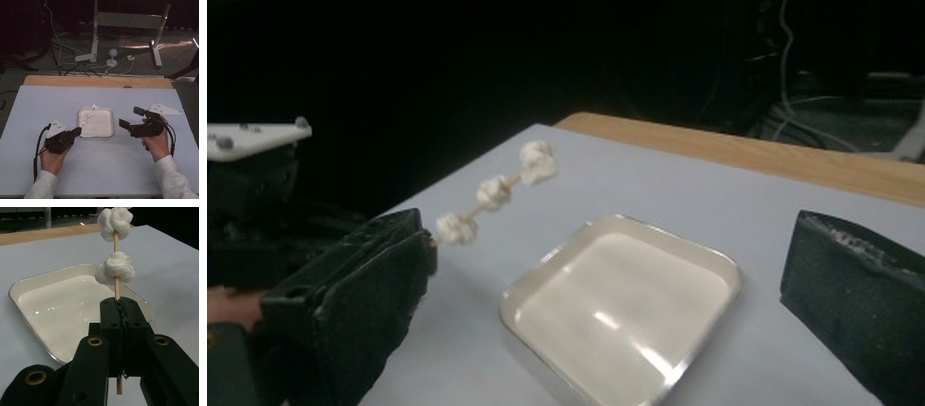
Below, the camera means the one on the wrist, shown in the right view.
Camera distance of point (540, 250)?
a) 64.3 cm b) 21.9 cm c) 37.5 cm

c

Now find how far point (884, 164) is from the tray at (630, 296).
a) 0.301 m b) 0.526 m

a

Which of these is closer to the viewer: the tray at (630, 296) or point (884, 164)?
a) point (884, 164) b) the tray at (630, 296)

b

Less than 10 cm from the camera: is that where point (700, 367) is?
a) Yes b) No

b

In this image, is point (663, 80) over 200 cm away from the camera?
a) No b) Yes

a

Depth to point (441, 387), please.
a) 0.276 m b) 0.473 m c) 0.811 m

a

